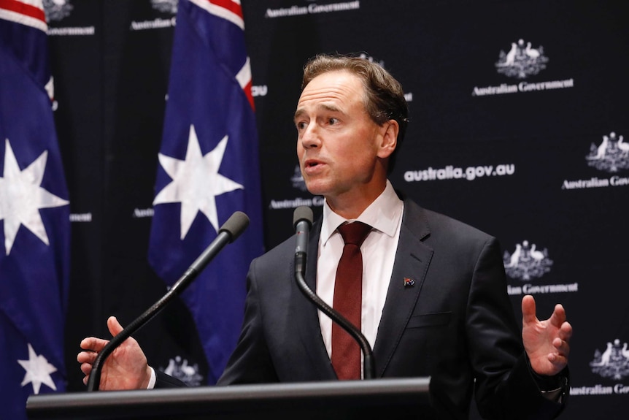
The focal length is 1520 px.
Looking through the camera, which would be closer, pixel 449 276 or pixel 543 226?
pixel 449 276

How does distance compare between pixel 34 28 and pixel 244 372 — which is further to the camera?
pixel 34 28

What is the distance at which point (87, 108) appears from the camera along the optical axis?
8.79 m

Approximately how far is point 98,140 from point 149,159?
38 cm

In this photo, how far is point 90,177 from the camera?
8695mm

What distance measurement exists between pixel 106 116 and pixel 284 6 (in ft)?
4.04

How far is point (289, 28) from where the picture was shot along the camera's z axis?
8.30m

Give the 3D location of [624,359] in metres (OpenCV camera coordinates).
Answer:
(1.44, 0.70, 7.08)

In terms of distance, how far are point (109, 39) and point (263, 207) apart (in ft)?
4.88

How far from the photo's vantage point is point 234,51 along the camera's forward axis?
7676 mm

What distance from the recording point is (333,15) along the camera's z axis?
8.20 meters

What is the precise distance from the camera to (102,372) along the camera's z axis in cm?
399

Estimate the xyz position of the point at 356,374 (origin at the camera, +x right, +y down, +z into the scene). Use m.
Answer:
(0.12, 0.47, 4.38)

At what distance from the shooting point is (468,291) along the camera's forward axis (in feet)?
14.9

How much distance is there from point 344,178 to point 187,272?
139 cm

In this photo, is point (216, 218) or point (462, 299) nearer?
point (462, 299)

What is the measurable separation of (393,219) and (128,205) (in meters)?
3.72

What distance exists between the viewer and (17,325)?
24.3 ft

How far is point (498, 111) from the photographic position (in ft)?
25.1

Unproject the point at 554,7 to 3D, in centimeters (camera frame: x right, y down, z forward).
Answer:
(120, -101, 760)

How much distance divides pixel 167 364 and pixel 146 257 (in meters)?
0.62
